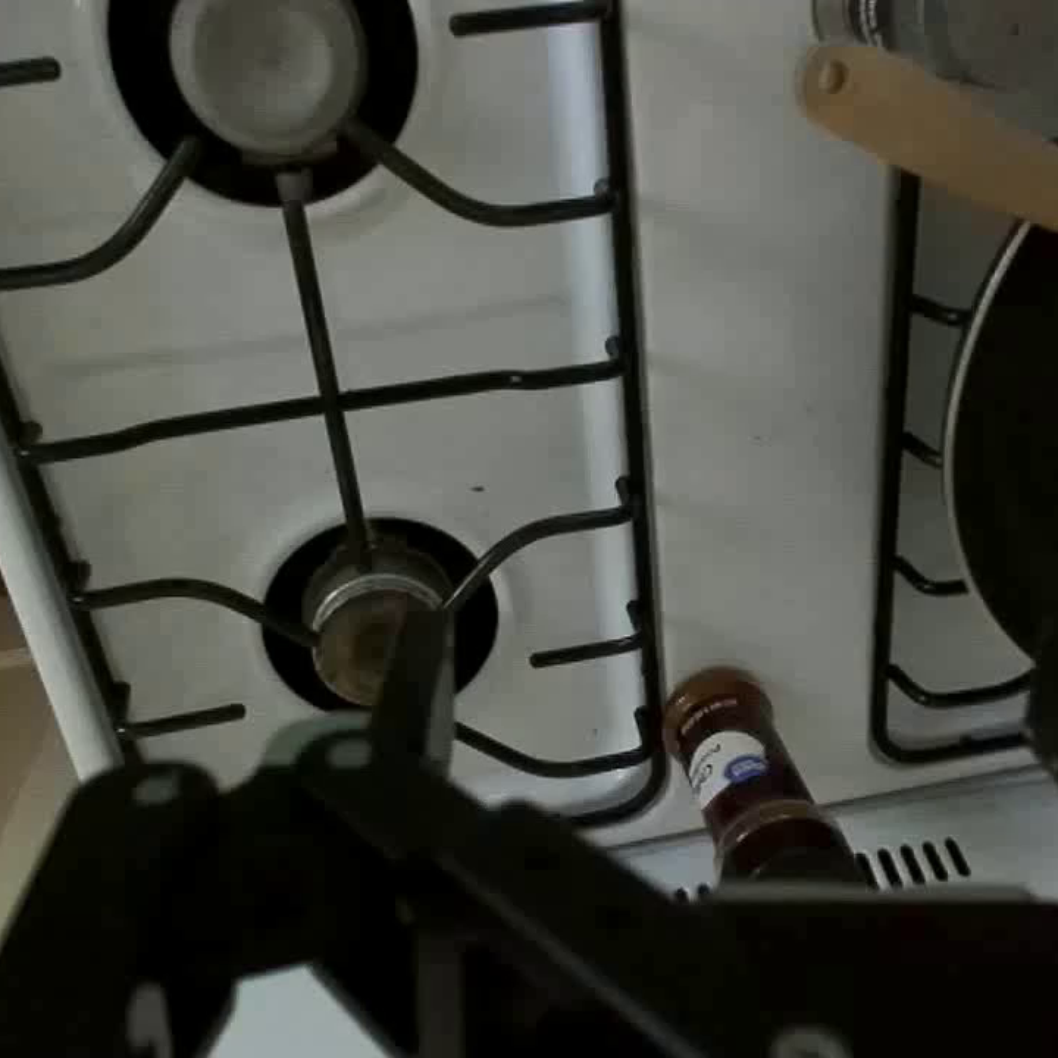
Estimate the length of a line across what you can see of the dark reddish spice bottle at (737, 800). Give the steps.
Physical span ≈ 4.2 cm
Edge pixels: (703, 819), (797, 769)
Apparent span = √((797 − 703)² + (819 − 769)²) = 106 px
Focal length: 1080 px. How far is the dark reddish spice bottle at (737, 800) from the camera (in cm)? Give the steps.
Depth = focal length × physical span / apparent span = 1080 × 4.2 / 106 = 42.8 cm
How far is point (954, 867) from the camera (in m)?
0.505
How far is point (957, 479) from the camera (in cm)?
37.2
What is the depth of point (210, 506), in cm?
42.6
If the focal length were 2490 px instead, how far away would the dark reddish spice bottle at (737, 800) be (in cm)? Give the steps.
Depth = focal length × physical span / apparent span = 2490 × 4.2 / 106 = 98.7 cm
